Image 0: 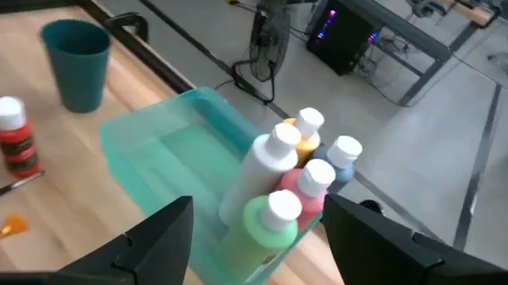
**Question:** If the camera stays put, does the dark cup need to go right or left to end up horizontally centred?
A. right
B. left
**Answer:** A.

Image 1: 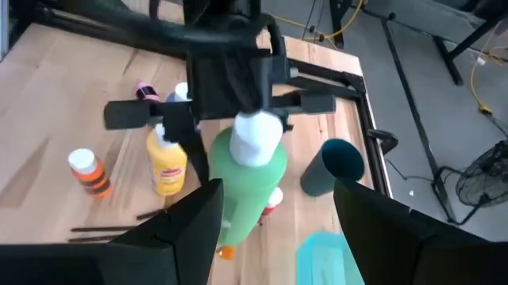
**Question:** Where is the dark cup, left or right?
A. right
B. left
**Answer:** A.

